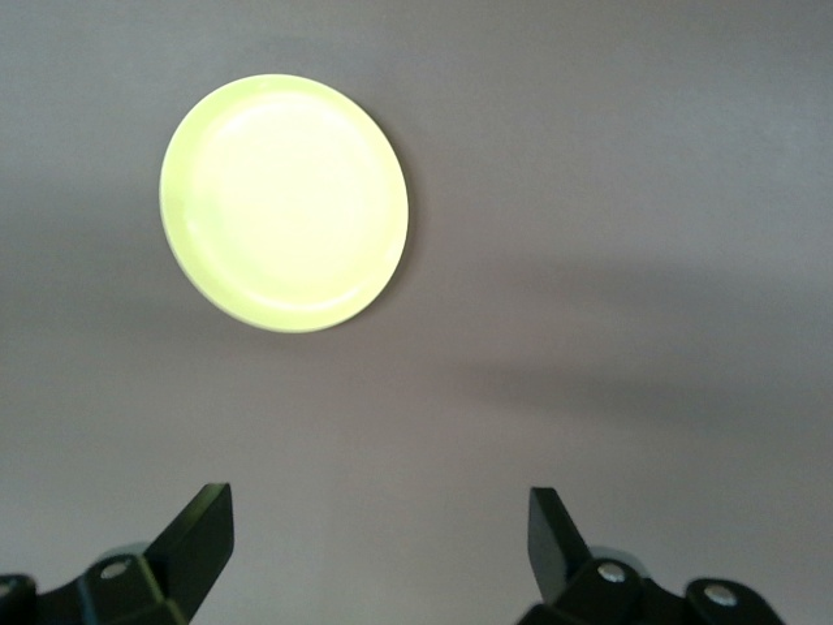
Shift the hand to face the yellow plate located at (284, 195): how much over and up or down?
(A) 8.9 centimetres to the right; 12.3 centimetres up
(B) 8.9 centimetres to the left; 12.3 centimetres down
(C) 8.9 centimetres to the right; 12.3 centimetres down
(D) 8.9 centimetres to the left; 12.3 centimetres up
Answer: (D) 8.9 centimetres to the left; 12.3 centimetres up
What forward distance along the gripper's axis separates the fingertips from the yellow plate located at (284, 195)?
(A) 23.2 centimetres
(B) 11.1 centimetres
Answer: (A) 23.2 centimetres
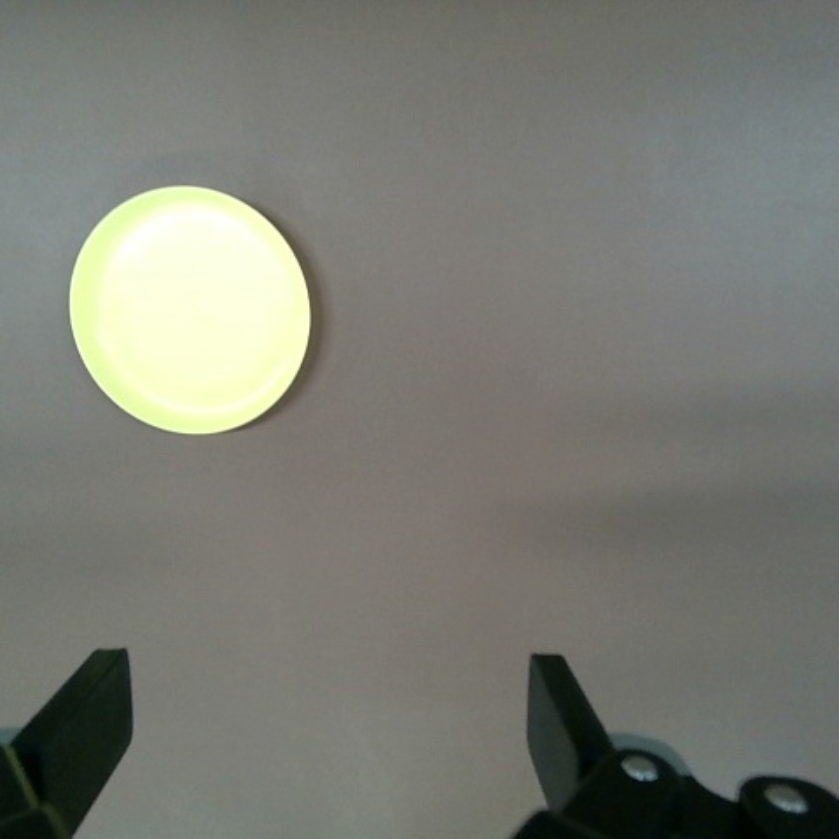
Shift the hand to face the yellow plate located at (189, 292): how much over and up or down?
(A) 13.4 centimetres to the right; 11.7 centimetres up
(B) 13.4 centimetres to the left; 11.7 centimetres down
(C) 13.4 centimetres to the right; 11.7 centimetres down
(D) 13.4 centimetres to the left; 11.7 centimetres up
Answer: (D) 13.4 centimetres to the left; 11.7 centimetres up
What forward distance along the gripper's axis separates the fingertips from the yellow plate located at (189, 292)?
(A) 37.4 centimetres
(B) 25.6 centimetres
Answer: (A) 37.4 centimetres
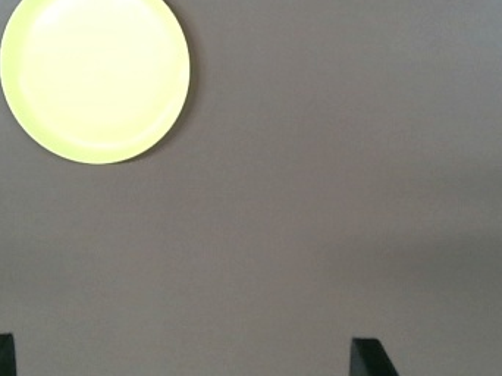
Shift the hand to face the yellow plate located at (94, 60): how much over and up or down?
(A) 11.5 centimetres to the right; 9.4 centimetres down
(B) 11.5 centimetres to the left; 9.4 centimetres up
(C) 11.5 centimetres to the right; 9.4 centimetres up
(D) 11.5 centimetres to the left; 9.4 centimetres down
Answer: (B) 11.5 centimetres to the left; 9.4 centimetres up
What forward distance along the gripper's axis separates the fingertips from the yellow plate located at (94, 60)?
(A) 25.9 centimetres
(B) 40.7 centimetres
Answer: (B) 40.7 centimetres
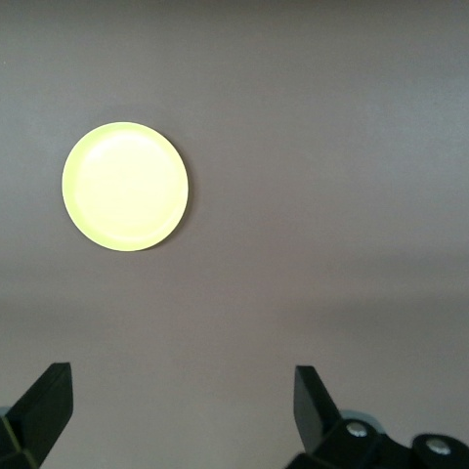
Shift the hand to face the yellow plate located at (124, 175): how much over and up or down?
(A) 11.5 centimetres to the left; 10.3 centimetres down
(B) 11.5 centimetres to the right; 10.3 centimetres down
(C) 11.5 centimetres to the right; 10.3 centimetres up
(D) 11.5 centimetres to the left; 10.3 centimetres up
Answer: (D) 11.5 centimetres to the left; 10.3 centimetres up
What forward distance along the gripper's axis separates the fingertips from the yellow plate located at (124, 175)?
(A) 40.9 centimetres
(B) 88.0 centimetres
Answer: (A) 40.9 centimetres
